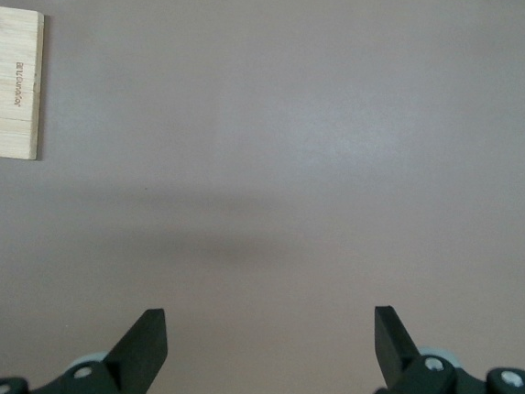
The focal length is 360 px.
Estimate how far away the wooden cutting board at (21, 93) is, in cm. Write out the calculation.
Actual span ≈ 23.4 cm
Edges: (21, 10), (21, 158)
Span in pixels = 158 - 10 = 148 px
Depth = focal length * actual span / span in pixels = 360 * 23.4 / 148 = 56.9 cm
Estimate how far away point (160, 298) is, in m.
0.60
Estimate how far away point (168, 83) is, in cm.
58.9
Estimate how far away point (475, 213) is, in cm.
61.7
